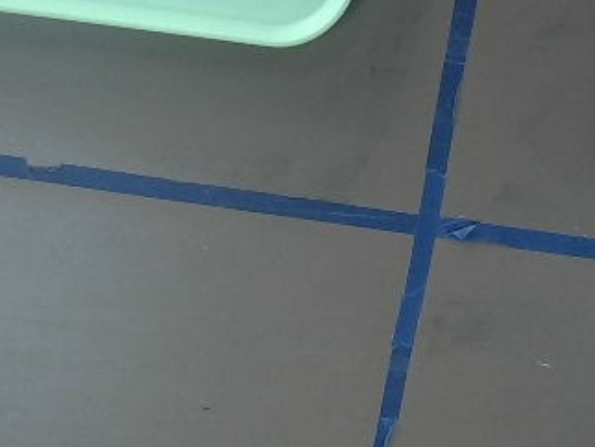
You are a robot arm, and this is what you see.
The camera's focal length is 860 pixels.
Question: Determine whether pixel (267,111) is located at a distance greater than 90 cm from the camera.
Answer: Nope

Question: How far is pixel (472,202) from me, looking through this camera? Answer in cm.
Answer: 40.3

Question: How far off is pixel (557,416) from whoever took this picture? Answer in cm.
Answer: 42.6

